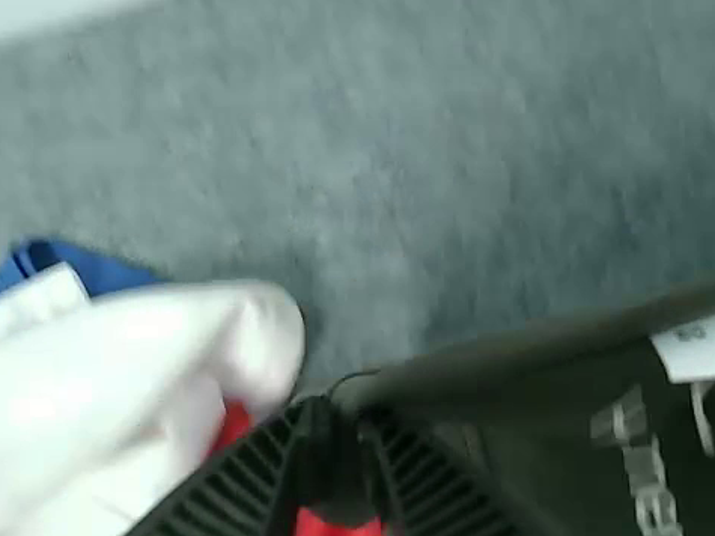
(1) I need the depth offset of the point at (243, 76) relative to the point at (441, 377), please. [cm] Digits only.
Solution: 17.6
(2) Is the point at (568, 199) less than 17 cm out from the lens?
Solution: no
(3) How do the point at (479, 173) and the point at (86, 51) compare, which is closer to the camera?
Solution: point at (479, 173)
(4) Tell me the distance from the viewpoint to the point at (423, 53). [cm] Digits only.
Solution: 30.1
